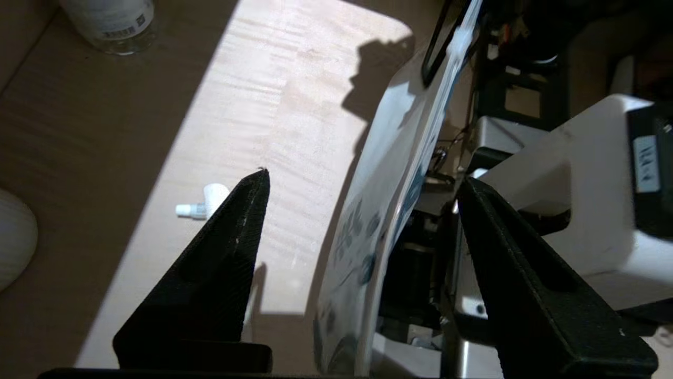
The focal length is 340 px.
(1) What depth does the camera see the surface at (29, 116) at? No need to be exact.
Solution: Roughly 289 millimeters.
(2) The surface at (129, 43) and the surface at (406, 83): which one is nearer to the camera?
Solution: It's the surface at (406, 83).
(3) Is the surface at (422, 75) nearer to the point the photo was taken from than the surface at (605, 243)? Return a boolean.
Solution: true
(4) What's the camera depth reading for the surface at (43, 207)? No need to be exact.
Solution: It's roughly 271 millimeters from the lens.
